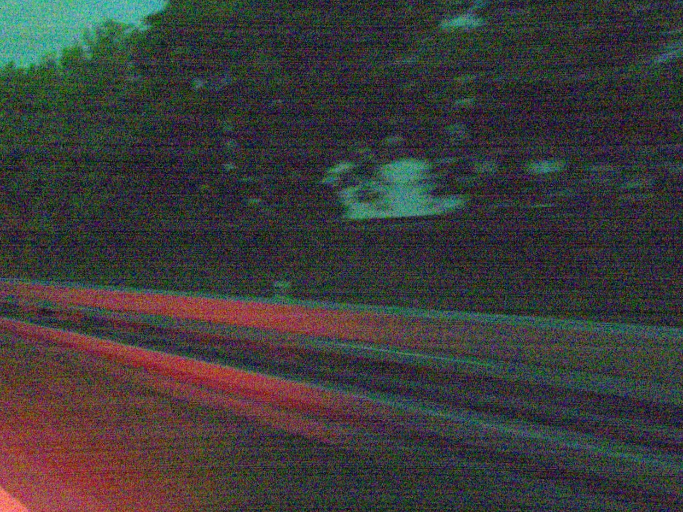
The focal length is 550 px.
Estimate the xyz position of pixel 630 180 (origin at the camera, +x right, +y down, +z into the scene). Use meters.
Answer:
(8.11, -2.07, 15.14)

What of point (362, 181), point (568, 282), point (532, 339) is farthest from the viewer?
point (362, 181)

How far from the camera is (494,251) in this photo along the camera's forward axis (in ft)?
59.1

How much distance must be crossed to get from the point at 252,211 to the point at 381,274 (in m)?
8.53

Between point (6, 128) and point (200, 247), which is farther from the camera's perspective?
point (6, 128)

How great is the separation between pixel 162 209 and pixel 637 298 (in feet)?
86.9

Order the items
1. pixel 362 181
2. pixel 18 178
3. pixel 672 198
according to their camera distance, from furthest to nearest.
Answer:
pixel 18 178, pixel 362 181, pixel 672 198

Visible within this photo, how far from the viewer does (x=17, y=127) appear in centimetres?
4312

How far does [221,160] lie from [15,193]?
69.9 ft

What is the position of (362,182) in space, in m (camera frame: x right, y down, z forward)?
(0.88, -2.98, 22.78)

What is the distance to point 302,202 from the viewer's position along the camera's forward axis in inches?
919

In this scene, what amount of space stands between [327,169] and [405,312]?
11068 mm

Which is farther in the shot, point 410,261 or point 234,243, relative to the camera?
point 234,243

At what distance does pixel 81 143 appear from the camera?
31.4 metres

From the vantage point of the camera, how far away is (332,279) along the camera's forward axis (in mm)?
22456

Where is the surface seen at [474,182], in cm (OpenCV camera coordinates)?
(459, -247, 1865)

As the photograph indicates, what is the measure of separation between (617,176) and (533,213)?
9.54ft

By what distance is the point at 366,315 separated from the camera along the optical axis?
1906cm

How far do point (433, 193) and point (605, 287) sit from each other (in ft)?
21.7

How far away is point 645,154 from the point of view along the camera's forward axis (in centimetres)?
1541

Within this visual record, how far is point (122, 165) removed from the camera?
31.6 m

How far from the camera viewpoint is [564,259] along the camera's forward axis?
17.1m

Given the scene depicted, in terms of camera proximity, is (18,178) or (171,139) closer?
(171,139)
